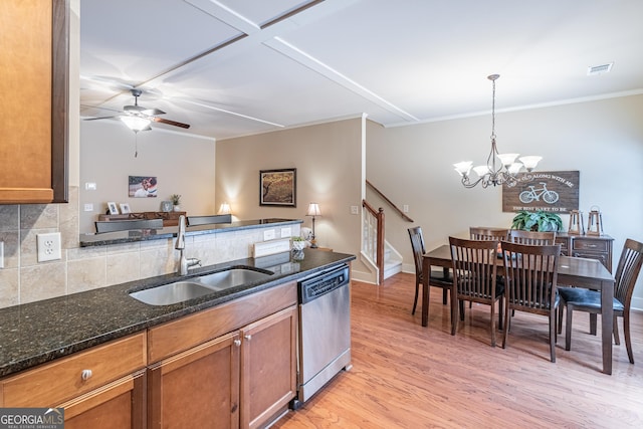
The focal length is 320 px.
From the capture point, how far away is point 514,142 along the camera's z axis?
182 inches

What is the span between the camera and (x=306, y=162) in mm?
5703

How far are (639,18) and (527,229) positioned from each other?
2.51 meters

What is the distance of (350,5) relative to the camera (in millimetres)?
2127

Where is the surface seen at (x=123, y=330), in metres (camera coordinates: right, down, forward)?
(-0.72, 0.42, 1.15)

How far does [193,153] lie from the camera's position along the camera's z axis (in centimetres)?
686

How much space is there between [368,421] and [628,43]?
11.9 feet

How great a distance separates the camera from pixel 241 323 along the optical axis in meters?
1.62

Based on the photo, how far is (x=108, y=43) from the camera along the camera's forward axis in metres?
2.72

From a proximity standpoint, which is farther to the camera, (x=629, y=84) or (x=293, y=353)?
(x=629, y=84)

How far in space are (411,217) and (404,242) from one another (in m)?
0.48

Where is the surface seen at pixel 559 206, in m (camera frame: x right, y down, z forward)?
(3.25, -0.11, 4.32)

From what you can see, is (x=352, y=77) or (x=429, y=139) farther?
(x=429, y=139)

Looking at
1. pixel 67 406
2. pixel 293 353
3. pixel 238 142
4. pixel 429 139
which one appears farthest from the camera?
pixel 238 142

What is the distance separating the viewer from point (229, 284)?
2.11m

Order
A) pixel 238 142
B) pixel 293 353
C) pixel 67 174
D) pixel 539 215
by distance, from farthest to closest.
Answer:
pixel 238 142 > pixel 539 215 > pixel 293 353 > pixel 67 174

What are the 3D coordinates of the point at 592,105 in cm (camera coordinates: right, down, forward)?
(350, -140, 408)

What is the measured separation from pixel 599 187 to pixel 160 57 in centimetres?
536

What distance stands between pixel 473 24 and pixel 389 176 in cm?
354

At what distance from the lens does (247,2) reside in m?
2.12

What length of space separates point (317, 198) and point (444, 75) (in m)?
2.89

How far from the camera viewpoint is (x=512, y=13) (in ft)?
7.28

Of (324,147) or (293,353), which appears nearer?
(293,353)
